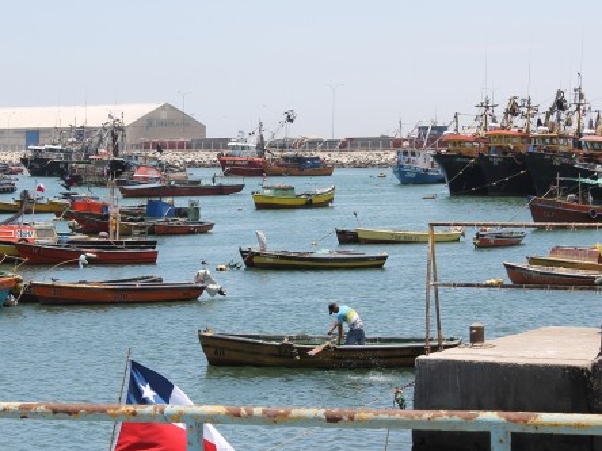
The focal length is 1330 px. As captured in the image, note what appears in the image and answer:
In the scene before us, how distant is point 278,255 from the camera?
51.0 meters

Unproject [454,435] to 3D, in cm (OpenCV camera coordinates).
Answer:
(193, 263, 1665)

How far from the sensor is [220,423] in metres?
5.60

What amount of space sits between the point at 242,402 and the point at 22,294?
59.5 feet

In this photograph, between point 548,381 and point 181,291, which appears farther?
point 181,291

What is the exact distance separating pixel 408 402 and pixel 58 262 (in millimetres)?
32777

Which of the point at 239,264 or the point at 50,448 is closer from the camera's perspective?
the point at 50,448

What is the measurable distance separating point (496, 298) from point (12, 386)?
63.2ft

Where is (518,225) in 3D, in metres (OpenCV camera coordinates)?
(3.16, 0.00, 19.32)

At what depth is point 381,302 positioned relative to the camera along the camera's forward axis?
139 feet

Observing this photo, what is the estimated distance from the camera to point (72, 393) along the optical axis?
26812mm

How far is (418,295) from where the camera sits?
44.0 meters

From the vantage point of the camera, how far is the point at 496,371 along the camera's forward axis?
612 inches

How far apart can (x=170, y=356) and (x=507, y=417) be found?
26.5 metres

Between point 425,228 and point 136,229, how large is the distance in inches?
716

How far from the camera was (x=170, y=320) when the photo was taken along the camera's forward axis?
37870 millimetres

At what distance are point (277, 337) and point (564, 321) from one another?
11079mm

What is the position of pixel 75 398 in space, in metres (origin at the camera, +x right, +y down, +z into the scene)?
(-4.43, 3.41, 26.08)

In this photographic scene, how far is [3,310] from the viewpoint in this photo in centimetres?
3967

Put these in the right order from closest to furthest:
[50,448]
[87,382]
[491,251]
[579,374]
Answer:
[579,374] → [50,448] → [87,382] → [491,251]

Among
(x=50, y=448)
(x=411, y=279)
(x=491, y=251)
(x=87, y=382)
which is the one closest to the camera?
(x=50, y=448)

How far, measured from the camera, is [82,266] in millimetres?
53186
